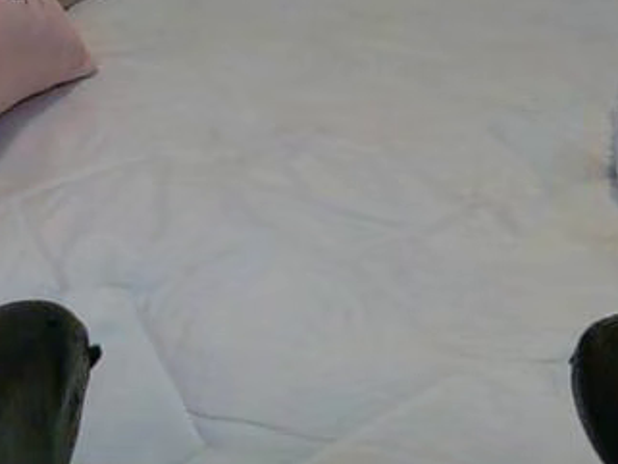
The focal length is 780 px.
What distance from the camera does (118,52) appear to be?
639mm

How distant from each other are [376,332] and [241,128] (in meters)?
0.22

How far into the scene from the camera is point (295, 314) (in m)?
0.36

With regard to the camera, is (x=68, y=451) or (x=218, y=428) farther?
(x=218, y=428)

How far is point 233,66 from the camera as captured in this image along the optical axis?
620mm

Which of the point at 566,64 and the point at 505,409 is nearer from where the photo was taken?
the point at 505,409

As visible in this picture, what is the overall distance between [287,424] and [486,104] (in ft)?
1.06

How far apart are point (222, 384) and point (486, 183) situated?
0.21 meters

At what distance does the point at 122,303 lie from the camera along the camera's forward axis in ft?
1.19

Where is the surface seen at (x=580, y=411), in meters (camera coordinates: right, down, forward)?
(0.036, 0.024, 0.105)

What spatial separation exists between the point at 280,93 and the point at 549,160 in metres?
0.20

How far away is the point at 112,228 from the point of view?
412mm

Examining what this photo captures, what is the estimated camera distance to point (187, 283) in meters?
0.37

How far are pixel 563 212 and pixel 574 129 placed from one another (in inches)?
4.39

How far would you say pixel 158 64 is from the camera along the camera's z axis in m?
0.62

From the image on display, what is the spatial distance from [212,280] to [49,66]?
250 millimetres

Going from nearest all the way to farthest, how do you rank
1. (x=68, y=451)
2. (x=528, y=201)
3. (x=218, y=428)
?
1. (x=68, y=451)
2. (x=218, y=428)
3. (x=528, y=201)

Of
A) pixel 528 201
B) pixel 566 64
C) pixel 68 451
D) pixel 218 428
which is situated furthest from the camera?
pixel 566 64

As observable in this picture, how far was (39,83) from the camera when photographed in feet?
1.75

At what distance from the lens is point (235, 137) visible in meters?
0.51

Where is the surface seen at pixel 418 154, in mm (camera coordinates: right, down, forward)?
(67, -47, 490)

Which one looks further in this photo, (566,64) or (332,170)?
(566,64)

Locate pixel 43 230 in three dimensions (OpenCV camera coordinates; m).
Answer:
(-0.140, -0.001, 0.408)
